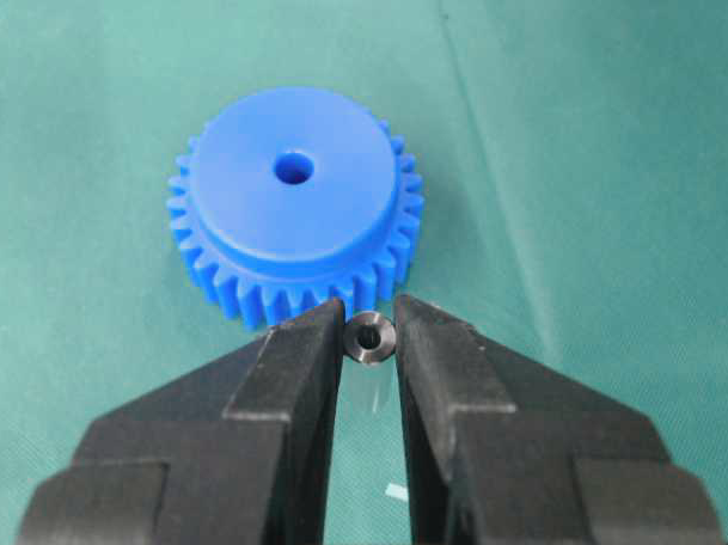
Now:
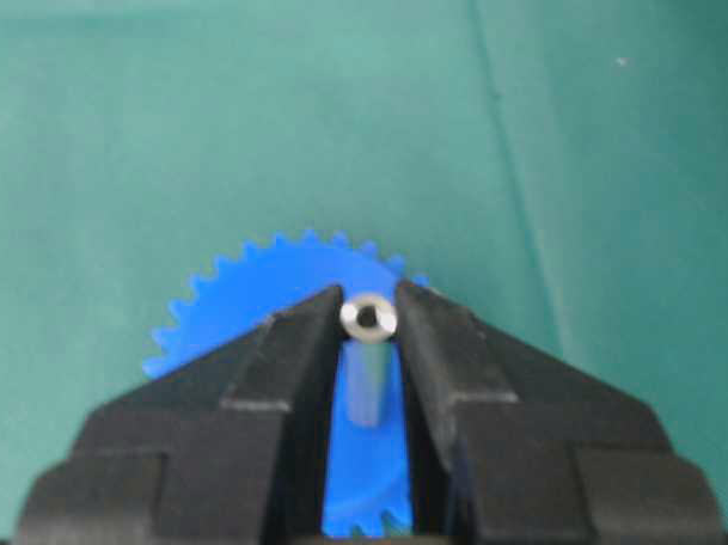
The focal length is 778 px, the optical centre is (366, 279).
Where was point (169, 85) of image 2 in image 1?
out of view
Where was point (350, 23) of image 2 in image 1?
out of view
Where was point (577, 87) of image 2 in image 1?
out of view
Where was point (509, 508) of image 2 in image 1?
on the gripper
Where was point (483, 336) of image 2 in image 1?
on the gripper
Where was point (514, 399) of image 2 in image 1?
on the gripper
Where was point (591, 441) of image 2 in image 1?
on the gripper
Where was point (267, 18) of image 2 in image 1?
out of view
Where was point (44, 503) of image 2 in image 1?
on the gripper
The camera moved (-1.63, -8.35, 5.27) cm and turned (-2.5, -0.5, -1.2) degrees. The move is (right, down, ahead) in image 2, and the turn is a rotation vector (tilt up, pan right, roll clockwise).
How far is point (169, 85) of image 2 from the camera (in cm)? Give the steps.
Same point in image 1: out of view, so can't triangulate
Depth by eye: about 27.6 cm
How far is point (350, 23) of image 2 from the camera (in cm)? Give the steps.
Same point in image 1: out of view, so can't triangulate
Depth by eye: about 28.4 cm
